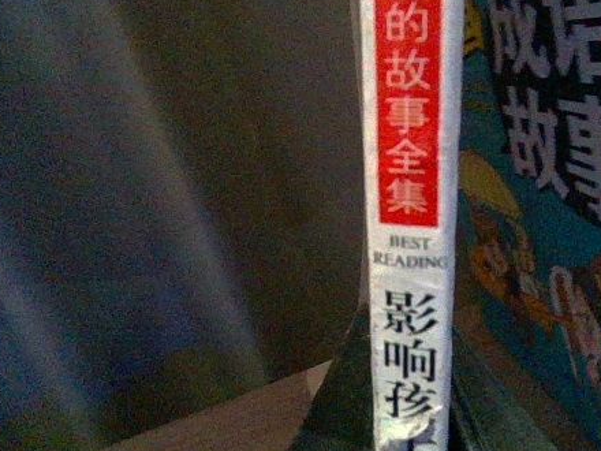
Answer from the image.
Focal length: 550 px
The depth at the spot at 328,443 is 6.8 cm.
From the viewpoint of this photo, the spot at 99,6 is 36.4 cm away.
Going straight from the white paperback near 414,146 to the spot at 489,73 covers 15.4 cm.
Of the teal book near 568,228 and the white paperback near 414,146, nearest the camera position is the white paperback.
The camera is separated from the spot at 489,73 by 19.5 cm.
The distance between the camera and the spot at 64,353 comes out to 43.9 cm.
